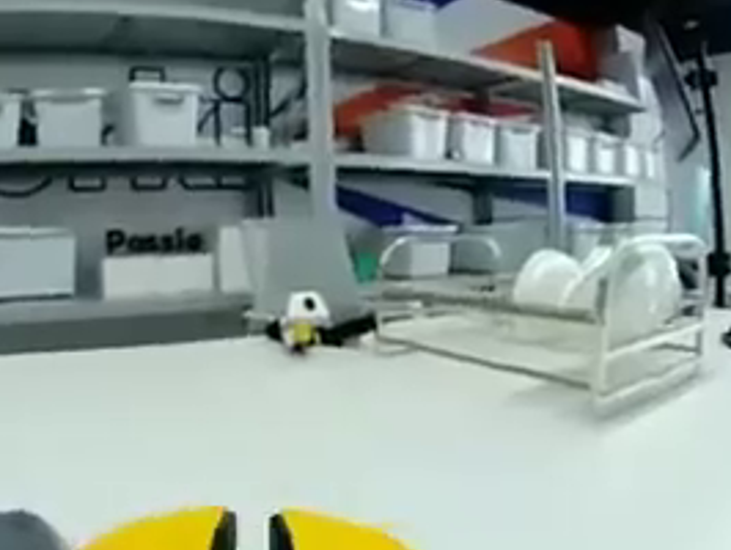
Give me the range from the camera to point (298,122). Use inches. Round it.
approx. 115 in

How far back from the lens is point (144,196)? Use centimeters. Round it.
approx. 255 cm

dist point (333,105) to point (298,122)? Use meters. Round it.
approx. 0.29 m

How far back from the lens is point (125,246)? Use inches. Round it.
approx. 99 in

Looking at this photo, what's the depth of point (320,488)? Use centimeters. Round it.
approx. 43 cm

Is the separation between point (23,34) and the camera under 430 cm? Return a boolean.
true

